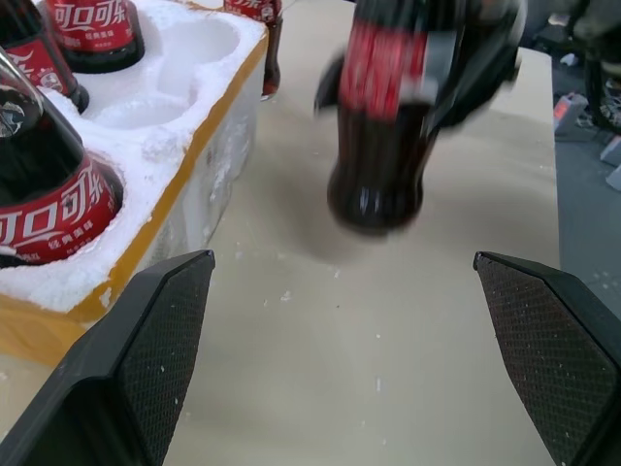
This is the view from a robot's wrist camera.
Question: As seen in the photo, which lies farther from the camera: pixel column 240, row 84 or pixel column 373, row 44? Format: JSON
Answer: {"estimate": "pixel column 240, row 84"}

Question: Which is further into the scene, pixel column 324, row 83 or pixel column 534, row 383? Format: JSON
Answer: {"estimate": "pixel column 324, row 83"}

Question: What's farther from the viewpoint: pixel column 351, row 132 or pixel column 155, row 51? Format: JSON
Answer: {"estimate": "pixel column 155, row 51"}

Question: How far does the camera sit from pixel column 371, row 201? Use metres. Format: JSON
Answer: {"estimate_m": 0.21}

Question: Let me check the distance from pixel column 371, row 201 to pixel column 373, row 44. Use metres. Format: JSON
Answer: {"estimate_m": 0.08}

